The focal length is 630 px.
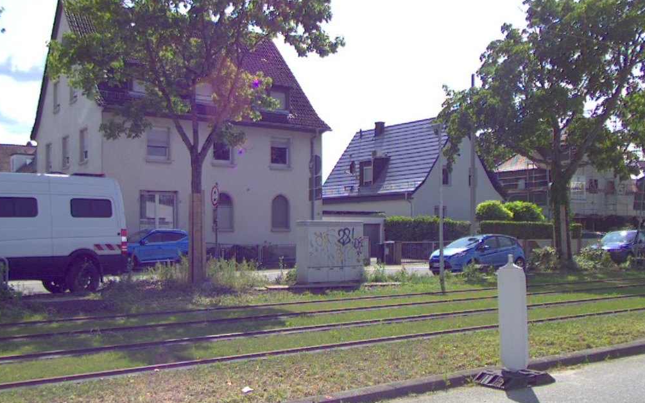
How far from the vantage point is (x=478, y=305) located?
13663mm

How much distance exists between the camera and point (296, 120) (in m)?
32.4

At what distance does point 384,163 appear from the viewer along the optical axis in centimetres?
4530

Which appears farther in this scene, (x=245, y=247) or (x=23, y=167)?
(x=23, y=167)

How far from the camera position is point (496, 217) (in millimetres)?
37201

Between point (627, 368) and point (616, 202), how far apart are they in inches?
2119

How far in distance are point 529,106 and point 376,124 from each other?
2639 cm

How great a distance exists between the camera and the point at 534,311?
42.3ft

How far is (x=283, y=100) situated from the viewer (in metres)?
33.1

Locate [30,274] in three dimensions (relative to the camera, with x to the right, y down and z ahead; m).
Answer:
(-6.41, 1.53, 13.08)

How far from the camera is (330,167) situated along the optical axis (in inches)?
1958

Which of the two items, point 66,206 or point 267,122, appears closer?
point 66,206

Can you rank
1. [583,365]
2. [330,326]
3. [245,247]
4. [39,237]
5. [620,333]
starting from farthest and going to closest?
[245,247] → [39,237] → [330,326] → [620,333] → [583,365]

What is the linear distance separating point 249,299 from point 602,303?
7361mm

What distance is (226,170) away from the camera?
29.8 meters

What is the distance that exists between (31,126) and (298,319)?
89.2 ft

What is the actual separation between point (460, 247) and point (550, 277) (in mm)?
3036

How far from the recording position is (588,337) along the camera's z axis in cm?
932

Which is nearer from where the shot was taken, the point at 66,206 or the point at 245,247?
the point at 66,206

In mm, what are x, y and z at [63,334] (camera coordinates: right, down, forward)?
(-4174, 2070, 9672)

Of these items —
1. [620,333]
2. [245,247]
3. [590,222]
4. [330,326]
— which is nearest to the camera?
[620,333]

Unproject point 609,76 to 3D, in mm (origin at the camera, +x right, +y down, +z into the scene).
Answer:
(11055, -4676, 27105)

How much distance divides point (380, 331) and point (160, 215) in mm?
19746
